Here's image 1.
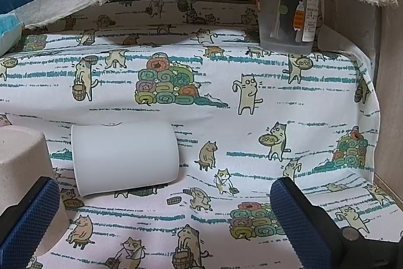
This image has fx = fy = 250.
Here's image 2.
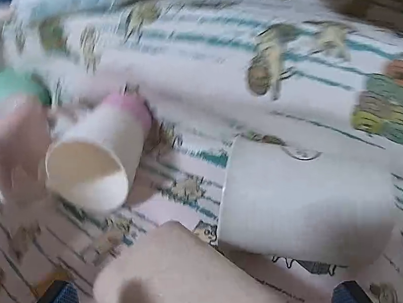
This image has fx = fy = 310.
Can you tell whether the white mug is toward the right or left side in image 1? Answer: Left.
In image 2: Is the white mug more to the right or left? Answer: Right.
